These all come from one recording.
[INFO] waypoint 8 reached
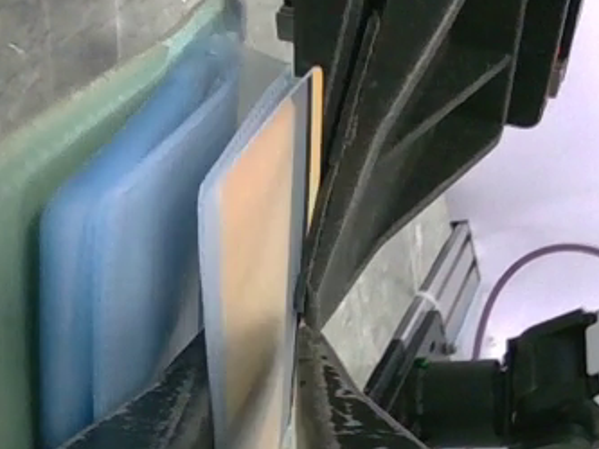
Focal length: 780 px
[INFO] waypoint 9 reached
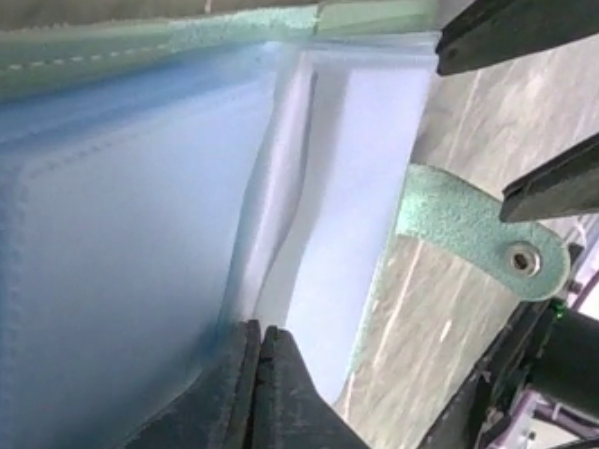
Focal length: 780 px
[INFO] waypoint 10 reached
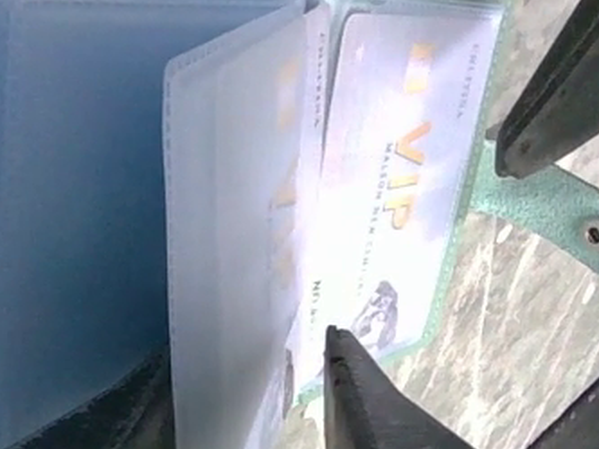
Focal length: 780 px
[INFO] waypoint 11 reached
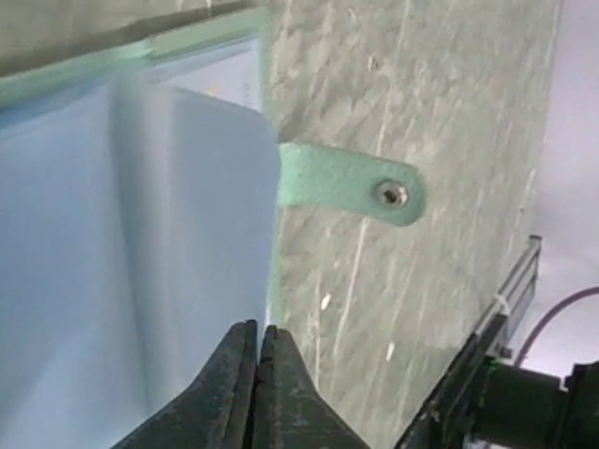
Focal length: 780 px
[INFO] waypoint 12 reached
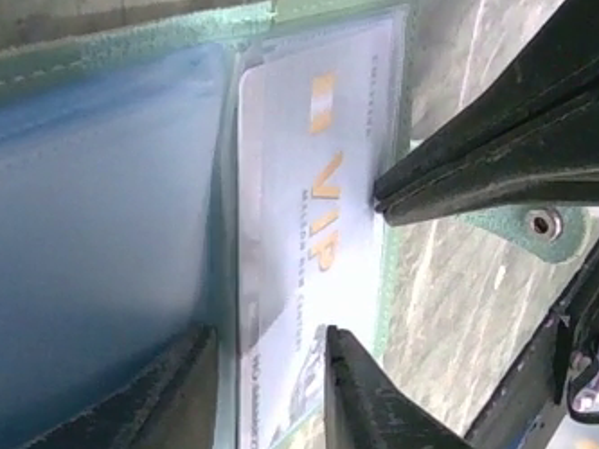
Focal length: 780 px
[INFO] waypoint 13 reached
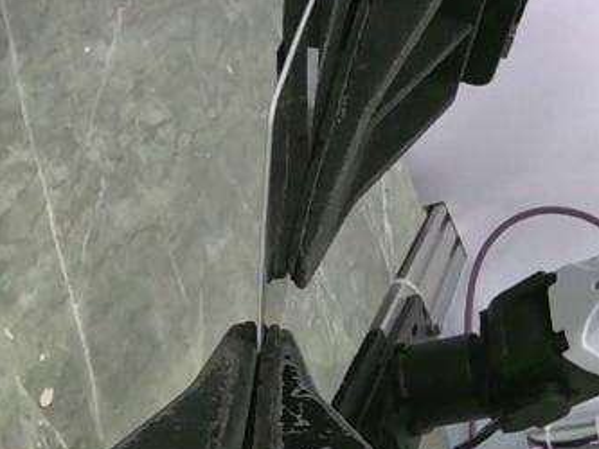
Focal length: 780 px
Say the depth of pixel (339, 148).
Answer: roughly 16.9cm
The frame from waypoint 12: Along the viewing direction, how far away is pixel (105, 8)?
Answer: roughly 11.2cm
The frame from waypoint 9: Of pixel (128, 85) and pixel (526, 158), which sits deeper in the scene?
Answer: pixel (526, 158)
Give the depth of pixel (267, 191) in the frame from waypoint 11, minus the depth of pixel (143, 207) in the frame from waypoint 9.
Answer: 14.1cm
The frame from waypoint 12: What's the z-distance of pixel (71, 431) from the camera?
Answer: roughly 9.2cm
